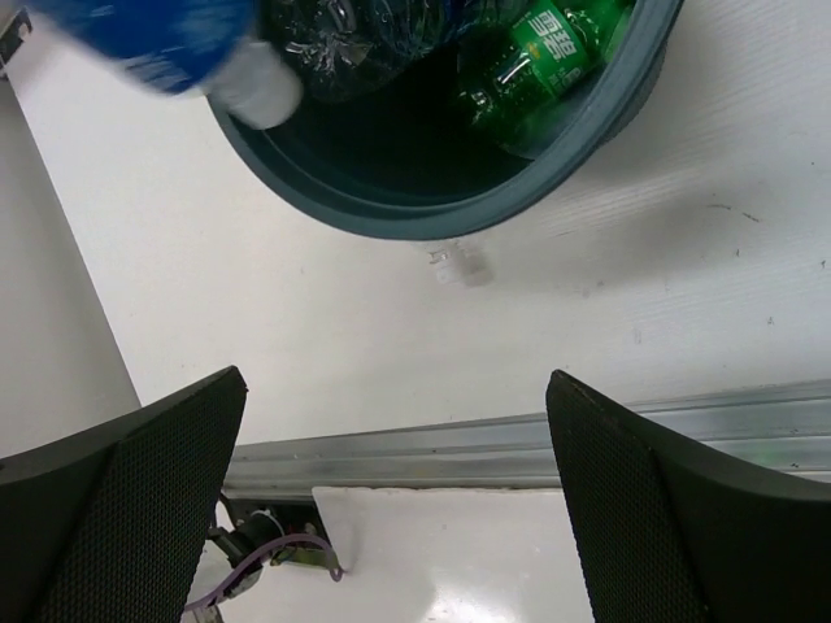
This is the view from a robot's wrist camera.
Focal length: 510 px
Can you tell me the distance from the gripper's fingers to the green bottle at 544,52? The green bottle at 544,52 is 300 millimetres away.
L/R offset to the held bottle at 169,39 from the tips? 84 millimetres to the left to line up with the held bottle at 169,39.
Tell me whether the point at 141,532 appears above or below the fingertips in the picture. In the picture, the point at 141,532 is below the fingertips.
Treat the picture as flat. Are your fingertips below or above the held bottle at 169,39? In the picture, the fingertips are below the held bottle at 169,39.
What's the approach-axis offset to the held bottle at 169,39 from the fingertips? Estimated 113 millimetres.
